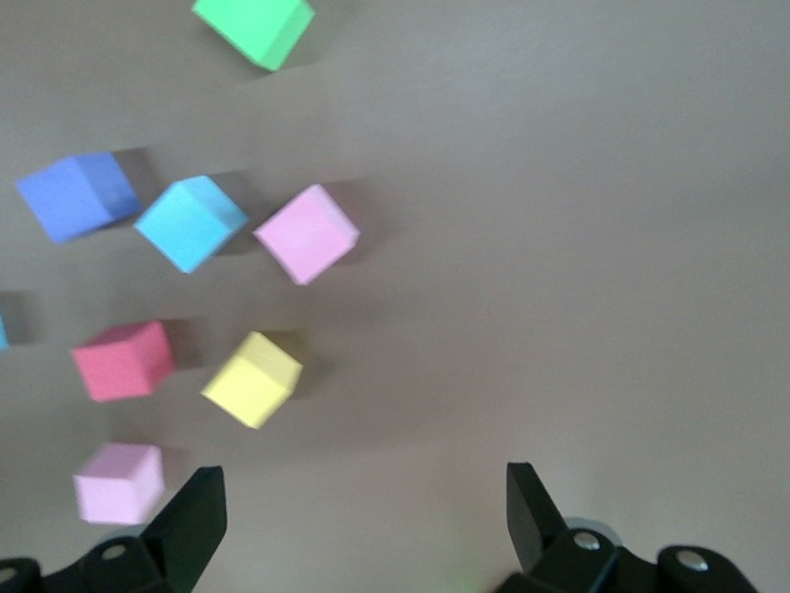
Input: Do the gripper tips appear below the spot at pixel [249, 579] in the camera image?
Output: no
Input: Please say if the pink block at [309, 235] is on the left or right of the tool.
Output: left
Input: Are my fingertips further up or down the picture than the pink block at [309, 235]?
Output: down
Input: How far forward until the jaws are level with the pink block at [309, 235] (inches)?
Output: 10.8 inches
